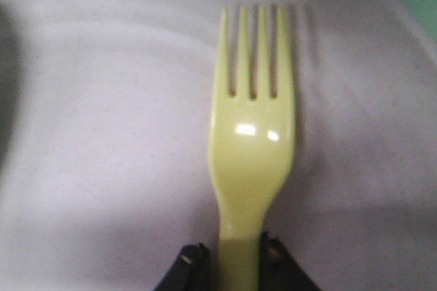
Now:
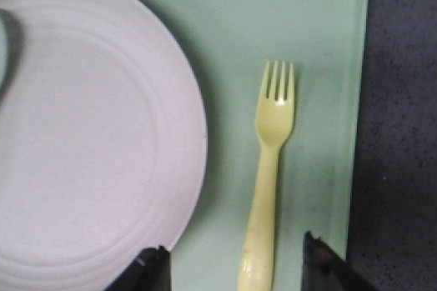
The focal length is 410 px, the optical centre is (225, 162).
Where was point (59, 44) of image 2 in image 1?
[92, 53]
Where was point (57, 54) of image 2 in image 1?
[89, 77]
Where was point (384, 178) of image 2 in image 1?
out of view
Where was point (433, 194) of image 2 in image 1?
out of view
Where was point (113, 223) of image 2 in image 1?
out of view
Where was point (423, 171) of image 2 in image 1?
out of view
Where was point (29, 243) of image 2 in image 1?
out of view
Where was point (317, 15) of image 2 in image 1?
out of view
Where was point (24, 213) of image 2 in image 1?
out of view
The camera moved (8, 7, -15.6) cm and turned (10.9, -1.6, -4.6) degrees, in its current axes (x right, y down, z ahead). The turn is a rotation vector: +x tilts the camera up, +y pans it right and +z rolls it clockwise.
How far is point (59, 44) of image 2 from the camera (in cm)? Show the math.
Same point in image 1: (92, 53)
Lens distortion: small
Corrected for the turn = (92, 53) rotated by (-10.9, 1.6, 4.6) degrees = (114, 125)
Parallax in y = 125 − 44 = 81 px
Pixels from centre = 125 − 162 = -37 px
Depth = (focal length × move down − pixels from centre × move ahead) / parallax = (410 × 7 − (-37) × (-15.6)) / 81 = (2870 − 577.2) / 81 = 2292.8 / 81 = 28.3 cm
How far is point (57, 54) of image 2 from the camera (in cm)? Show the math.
Same point in image 1: (89, 77)
Lens distortion: small
Corrected for the turn = (89, 77) rotated by (-10.9, 1.6, 4.6) degrees = (108, 147)
Parallax in y = 147 − 54 = 93 px
Pixels from centre = 147 − 162 = -15 px
Depth = (focal length × move down − pixels from centre × move ahead) / parallax = (410 × 7 − (-15) × (-15.6)) / 93 = (2870 − 234) / 93 = 2636 / 93 = 28.3 cm
